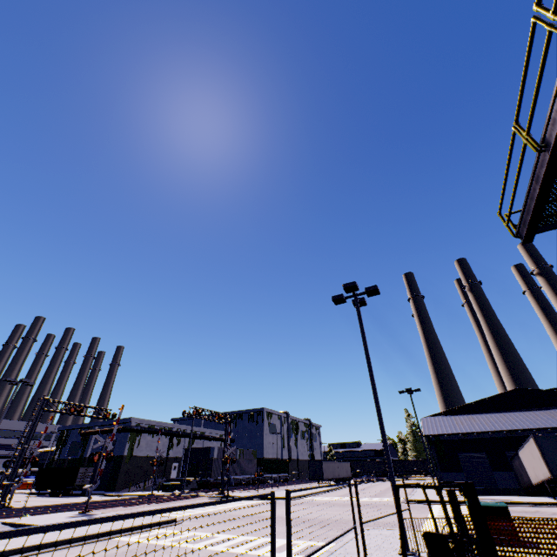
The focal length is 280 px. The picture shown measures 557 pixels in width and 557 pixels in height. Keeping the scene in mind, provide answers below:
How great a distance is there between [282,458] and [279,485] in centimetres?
2745

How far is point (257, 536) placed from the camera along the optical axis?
1339cm

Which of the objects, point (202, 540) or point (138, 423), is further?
point (138, 423)

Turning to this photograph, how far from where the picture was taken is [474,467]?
33812 mm

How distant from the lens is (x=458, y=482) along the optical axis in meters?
5.97

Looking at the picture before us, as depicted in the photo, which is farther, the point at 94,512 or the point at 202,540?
the point at 94,512

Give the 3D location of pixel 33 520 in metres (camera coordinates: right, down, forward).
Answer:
(-15.66, 15.43, 17.80)

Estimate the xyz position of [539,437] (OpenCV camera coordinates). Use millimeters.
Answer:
(20284, 12360, 21672)

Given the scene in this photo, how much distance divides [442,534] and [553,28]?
8597mm

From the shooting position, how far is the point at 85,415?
30.9 meters

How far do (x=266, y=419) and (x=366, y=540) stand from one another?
2631 inches

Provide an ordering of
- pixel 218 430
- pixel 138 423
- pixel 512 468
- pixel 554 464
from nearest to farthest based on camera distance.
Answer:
pixel 554 464 < pixel 512 468 < pixel 138 423 < pixel 218 430

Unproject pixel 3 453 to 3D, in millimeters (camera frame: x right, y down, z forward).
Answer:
(-71912, 45928, 72938)

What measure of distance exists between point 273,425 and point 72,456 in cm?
4395

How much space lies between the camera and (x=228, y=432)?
116 feet

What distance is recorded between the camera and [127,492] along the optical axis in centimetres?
4266

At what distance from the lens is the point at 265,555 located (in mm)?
10344

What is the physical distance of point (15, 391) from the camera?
86.1 feet

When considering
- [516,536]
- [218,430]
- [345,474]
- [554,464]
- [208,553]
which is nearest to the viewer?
[516,536]

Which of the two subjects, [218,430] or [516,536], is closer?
[516,536]

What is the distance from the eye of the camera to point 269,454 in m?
68.8

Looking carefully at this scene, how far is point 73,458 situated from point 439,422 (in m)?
64.0

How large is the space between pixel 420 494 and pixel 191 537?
26175 mm
